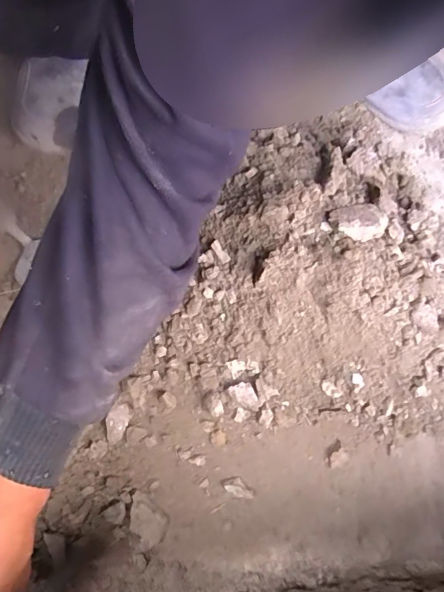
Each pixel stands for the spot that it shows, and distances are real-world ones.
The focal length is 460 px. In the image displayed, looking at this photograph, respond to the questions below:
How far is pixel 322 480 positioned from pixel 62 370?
1.032ft

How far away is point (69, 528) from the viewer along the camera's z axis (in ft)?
1.495

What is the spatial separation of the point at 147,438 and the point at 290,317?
0.192 meters

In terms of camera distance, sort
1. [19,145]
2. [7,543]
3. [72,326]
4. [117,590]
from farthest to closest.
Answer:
[19,145] > [117,590] > [7,543] > [72,326]

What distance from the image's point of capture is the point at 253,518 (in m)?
0.468

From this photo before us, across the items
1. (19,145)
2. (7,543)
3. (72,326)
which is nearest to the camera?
(72,326)

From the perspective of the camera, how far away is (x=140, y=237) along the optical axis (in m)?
0.272

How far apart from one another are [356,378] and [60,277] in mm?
315

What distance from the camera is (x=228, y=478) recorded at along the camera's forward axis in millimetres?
472

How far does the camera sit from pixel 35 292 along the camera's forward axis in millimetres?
290

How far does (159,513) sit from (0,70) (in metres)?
0.537

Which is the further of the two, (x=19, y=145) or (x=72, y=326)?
(x=19, y=145)

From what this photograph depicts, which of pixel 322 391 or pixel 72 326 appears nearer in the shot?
pixel 72 326

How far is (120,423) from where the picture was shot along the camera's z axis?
476 mm

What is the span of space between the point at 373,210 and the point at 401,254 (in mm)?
53

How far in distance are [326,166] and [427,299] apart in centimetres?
16.9

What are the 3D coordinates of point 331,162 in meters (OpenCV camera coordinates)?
(0.114, -0.138, 0.477)

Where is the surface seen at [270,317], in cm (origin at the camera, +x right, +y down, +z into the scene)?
(4.7, 2.1, 44.4)

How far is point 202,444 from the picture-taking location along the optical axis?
483mm

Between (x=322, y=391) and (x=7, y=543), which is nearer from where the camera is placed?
(x=7, y=543)

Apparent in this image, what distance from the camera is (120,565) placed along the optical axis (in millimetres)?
451

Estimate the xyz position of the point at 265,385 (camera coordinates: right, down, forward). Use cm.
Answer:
(4.4, 9.0, 46.7)

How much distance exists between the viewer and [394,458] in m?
0.484
